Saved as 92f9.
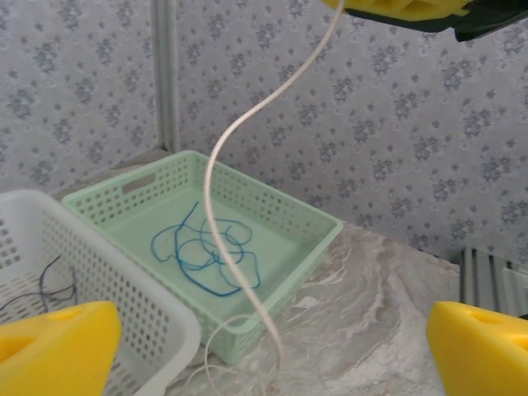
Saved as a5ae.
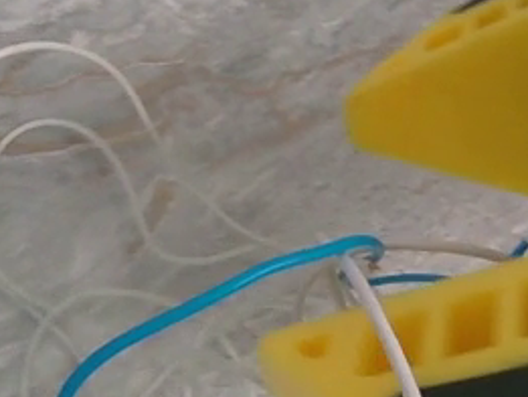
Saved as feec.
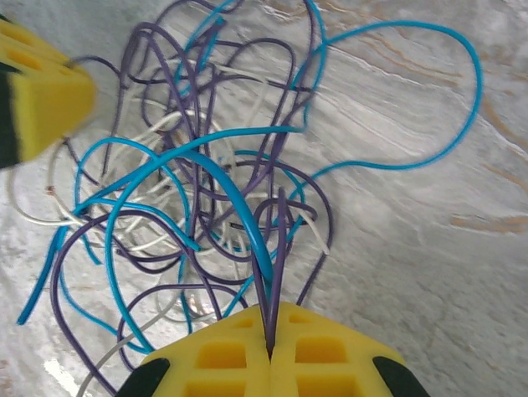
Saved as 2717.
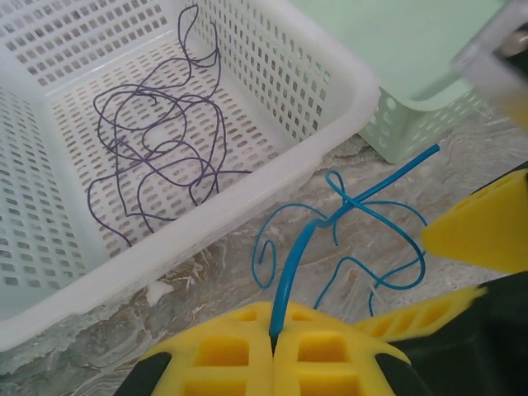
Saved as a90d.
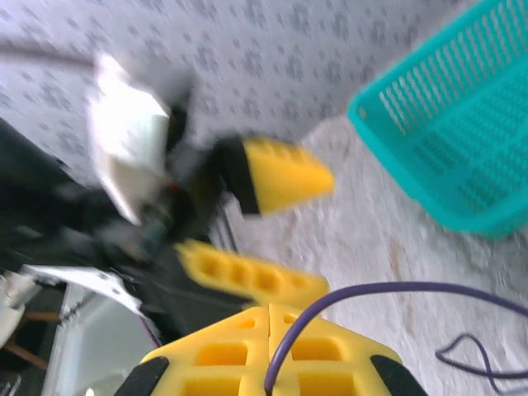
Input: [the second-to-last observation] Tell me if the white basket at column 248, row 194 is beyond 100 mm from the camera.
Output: yes
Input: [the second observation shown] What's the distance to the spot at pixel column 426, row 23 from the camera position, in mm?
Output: 285 mm
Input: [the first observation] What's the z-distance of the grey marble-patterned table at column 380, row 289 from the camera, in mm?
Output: 498 mm
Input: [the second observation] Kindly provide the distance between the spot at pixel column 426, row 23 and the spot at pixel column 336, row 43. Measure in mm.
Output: 39 mm
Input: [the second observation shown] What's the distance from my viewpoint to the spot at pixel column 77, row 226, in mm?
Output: 225 mm
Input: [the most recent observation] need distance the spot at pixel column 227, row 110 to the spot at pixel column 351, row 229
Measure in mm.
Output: 344 mm
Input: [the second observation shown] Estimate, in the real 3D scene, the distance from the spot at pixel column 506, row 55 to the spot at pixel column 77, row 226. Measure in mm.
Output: 122 mm
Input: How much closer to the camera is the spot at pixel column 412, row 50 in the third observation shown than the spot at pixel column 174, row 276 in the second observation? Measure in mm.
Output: 101 mm
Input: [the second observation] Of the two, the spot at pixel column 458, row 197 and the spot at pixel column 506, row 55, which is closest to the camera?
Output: the spot at pixel column 506, row 55
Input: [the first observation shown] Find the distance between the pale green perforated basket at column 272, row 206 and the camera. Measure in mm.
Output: 559 mm
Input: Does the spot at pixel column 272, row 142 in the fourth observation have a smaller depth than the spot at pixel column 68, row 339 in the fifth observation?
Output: yes
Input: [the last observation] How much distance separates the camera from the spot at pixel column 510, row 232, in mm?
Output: 336 mm
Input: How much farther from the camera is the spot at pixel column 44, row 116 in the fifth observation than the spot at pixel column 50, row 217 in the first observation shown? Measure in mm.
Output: 143 mm
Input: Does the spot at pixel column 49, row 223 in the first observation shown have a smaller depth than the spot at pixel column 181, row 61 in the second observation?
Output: no
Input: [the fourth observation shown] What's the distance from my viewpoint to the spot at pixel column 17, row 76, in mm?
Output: 345 mm
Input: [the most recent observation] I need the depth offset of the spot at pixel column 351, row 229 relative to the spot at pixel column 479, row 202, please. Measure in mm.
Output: 94 mm
